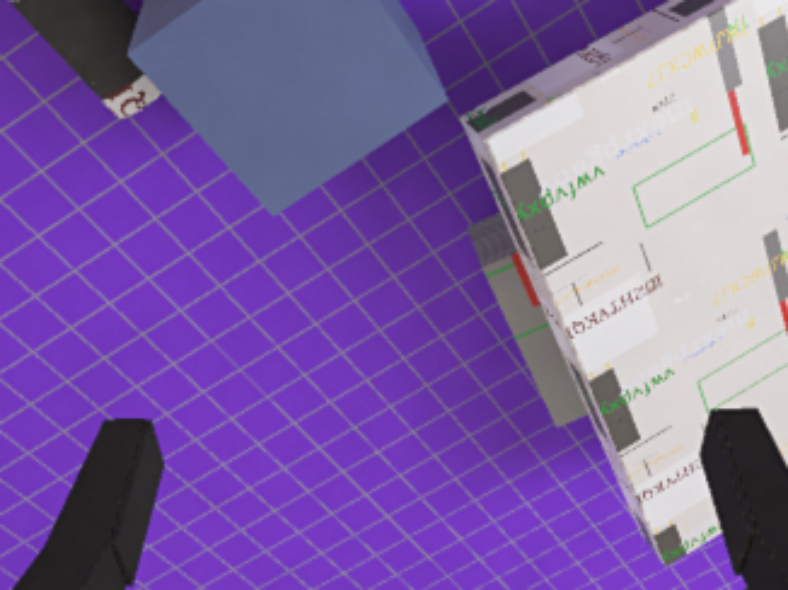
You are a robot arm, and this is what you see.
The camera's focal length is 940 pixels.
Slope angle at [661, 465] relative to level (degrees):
11
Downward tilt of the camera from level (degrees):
54
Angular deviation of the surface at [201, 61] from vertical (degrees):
90
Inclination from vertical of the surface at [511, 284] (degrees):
90
